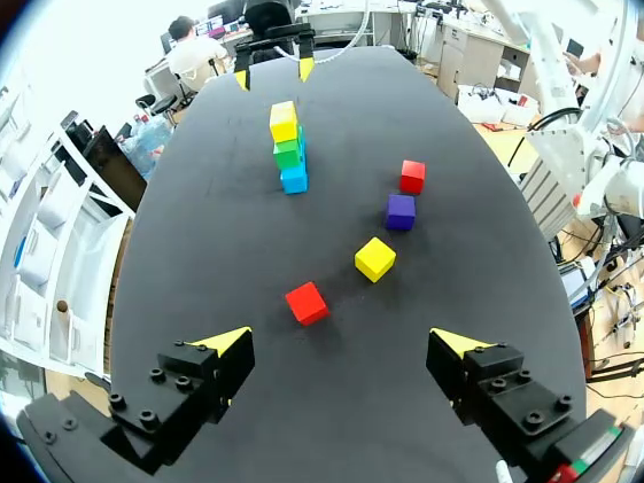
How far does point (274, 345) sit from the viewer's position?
0.234m

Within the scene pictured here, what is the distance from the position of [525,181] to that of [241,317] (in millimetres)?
782

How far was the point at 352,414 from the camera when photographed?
0.189m

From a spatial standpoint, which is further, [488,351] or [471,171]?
[471,171]

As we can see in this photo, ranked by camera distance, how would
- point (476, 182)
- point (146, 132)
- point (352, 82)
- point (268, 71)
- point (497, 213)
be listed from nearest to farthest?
point (497, 213), point (476, 182), point (352, 82), point (268, 71), point (146, 132)

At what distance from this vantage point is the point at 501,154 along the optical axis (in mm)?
1337

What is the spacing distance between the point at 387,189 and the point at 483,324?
211 mm

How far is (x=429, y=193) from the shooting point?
303 millimetres

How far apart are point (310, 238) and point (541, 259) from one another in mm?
319

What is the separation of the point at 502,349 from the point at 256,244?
27.9cm

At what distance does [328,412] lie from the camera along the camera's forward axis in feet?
0.634

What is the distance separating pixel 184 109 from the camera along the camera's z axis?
209.0cm

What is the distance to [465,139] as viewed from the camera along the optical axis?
35.2 centimetres

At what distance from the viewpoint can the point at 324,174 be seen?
1.121ft

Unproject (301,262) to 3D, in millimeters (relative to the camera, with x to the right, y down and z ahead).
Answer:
(-24, 24, 278)

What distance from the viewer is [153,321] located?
0.262 meters

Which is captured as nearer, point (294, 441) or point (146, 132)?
point (294, 441)

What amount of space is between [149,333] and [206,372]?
28.9 centimetres

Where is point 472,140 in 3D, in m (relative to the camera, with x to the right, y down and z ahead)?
(0.270, -0.187, 0.350)

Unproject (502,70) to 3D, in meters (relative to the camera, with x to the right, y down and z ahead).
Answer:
(1.536, -1.526, 1.258)

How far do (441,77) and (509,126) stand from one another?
782 millimetres

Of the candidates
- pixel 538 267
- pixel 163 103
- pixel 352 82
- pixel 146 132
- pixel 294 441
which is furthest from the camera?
pixel 163 103

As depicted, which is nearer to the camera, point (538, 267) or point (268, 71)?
point (538, 267)
